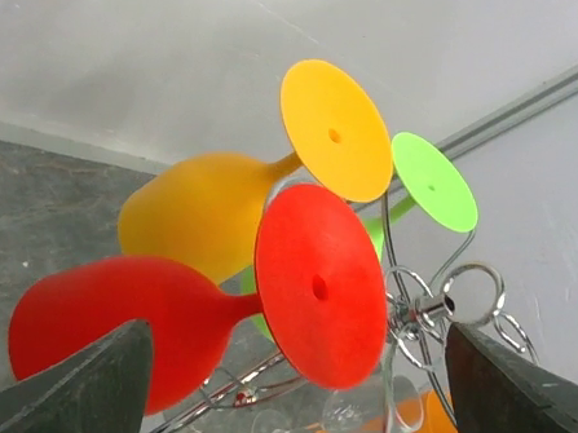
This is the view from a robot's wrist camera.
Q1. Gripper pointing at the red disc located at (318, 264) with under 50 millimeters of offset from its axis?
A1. Yes.

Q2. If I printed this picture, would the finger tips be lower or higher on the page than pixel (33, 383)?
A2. Higher.

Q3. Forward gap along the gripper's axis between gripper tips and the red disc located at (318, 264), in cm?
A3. 4.8 centimeters.

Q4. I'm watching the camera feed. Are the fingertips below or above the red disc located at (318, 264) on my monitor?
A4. Below.

